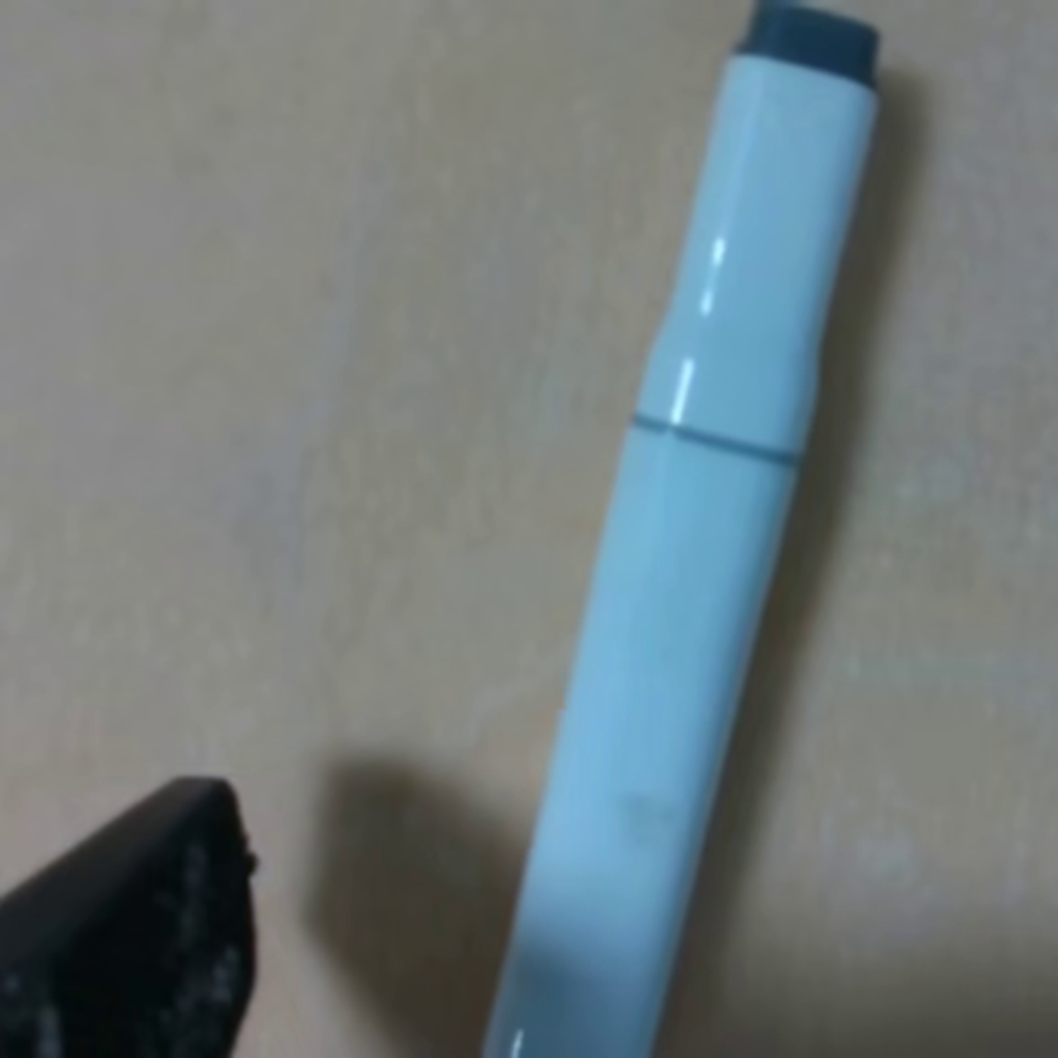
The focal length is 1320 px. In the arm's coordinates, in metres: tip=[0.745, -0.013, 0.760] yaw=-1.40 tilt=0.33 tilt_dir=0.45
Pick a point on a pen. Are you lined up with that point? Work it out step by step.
Pen: at (686, 574)
Spot straight below the gripper: (756, 849)
Offset right in the picture ≈ -0.005 m
Offset up in the picture ≈ 0.028 m
Picture right, in the arm's axes = (cos(yaw), sin(yaw)) = (cos(-1.40), sin(-1.40)) = (0.170, -0.985)
Picture up, in the arm's axes = (-sin(yaw), cos(yaw)) = (0.985, 0.170)
Move = offset right · picture right + offset up · picture up = -0.005 · (0.170, -0.985) + 0.028 · (0.985, 0.170) = (0.027, 0.010) m
Goal = tip + move = (0.745, -0.013) + (0.027, 0.010) = (0.772, -0.003) m
Distance to move = √(0.027² + 0.010²) = 0.029 m
Lined up (within 0.02 m)? 0.029 ≥ 0.02, so no
